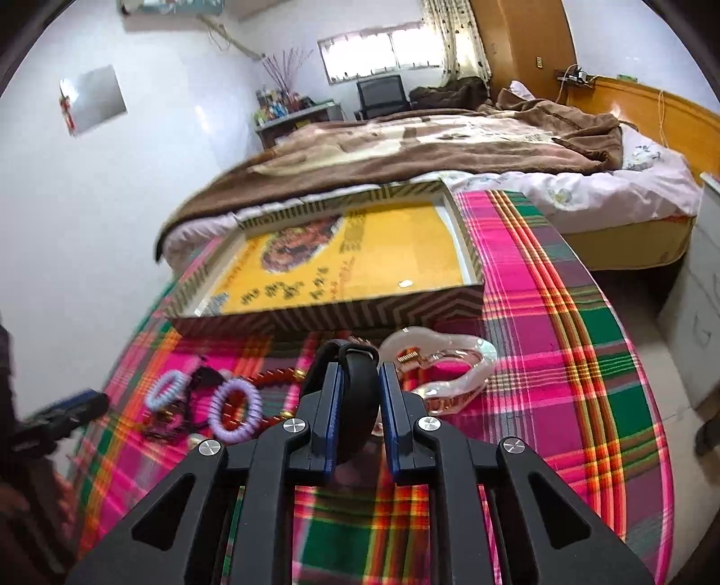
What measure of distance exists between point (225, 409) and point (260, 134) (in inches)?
105.87

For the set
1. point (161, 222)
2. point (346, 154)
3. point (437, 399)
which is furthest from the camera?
point (161, 222)

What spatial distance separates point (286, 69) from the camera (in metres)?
1.967

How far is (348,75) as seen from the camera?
6.659 ft

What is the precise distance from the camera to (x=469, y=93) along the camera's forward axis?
66.13 inches

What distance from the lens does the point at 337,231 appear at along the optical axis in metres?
0.360

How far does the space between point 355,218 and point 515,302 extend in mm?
246

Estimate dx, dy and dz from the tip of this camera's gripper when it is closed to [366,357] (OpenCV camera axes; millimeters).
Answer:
(3, -11, -6)

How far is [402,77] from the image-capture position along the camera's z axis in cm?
193.9

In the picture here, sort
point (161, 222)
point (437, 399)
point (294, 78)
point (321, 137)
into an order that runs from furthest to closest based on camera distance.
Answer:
1. point (294, 78)
2. point (161, 222)
3. point (321, 137)
4. point (437, 399)

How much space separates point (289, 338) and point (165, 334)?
20.1 cm

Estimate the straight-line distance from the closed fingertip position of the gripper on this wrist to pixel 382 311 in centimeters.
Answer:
8.8

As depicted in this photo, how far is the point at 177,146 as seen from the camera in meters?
1.285

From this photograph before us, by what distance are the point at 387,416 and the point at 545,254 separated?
256 mm

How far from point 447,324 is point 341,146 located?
3.147 ft

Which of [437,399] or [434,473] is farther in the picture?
[437,399]

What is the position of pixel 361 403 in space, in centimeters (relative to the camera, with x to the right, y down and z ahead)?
(0.2, 4.2, 11.0)

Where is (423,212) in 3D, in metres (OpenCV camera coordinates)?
(0.088, -0.119, 0.348)

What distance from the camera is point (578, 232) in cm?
48.1

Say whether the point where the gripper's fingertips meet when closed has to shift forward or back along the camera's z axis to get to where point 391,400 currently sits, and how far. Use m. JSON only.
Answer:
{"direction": "back", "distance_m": 0.041}

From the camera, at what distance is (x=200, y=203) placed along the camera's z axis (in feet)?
2.428

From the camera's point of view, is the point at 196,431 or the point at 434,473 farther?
the point at 196,431

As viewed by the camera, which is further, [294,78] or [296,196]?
[294,78]

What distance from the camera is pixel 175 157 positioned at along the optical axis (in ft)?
4.230

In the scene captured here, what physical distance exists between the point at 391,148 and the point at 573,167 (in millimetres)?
594

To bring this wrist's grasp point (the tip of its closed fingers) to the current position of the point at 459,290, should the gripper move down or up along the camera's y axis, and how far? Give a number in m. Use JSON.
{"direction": "up", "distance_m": 0.045}

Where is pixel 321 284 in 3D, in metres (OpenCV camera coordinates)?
(-0.037, -0.018, 0.282)
